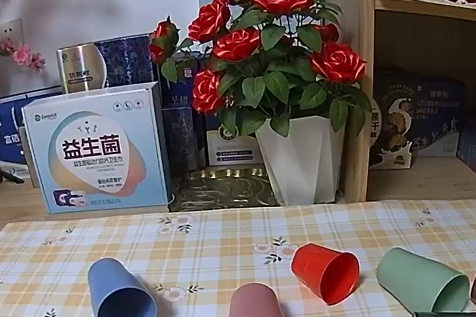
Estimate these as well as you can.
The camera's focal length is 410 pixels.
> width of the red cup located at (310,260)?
around 8.7 cm
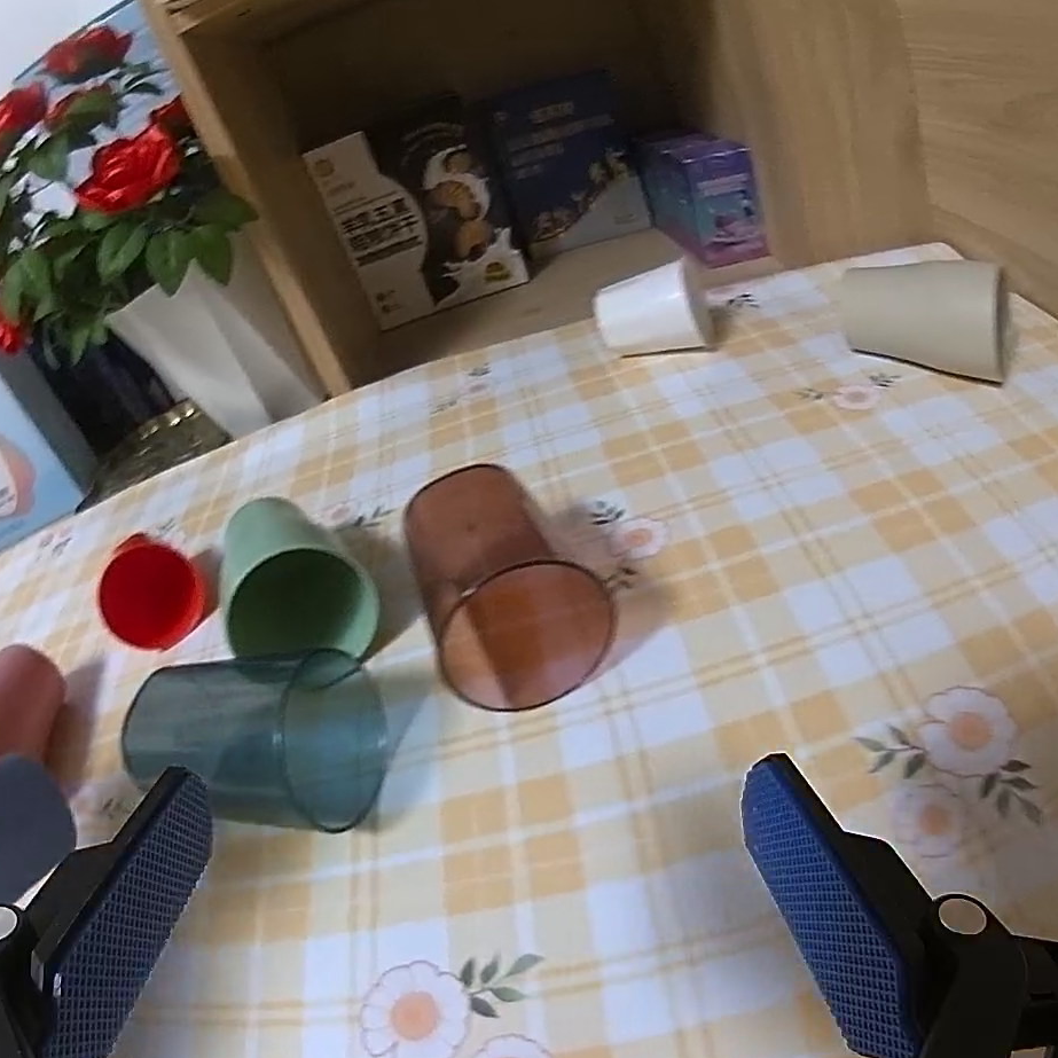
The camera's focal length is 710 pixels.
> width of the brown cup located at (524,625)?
around 5.8 cm
